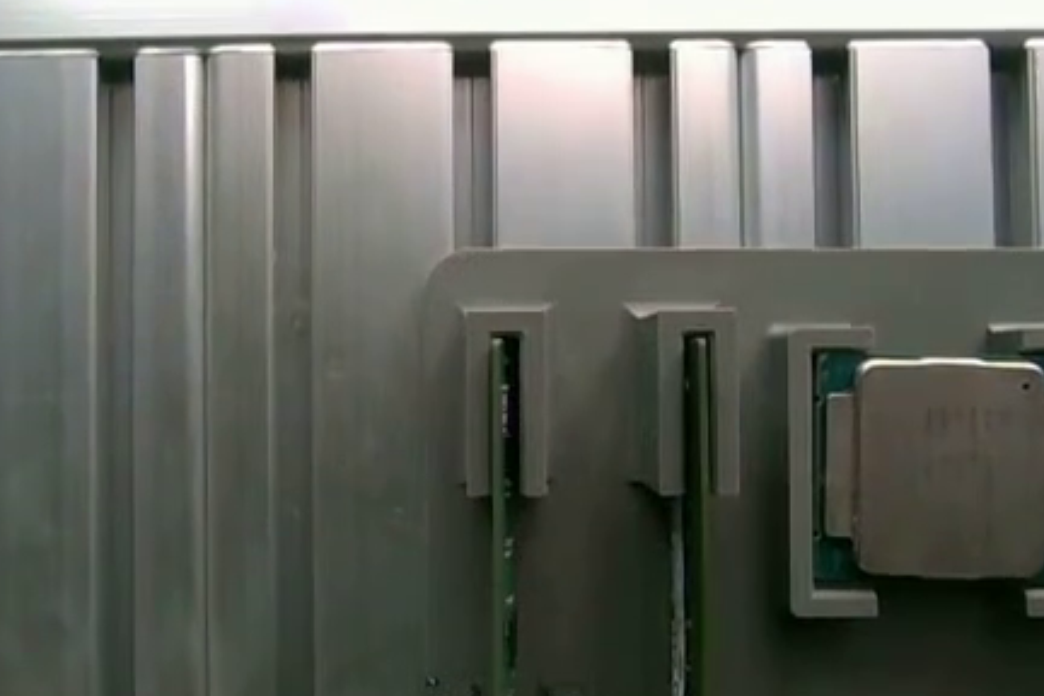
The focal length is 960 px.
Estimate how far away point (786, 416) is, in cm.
19.2
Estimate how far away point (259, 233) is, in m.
0.210
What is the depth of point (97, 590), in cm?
20.8
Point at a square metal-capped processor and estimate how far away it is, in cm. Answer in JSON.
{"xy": [950, 428], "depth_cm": 18.6}
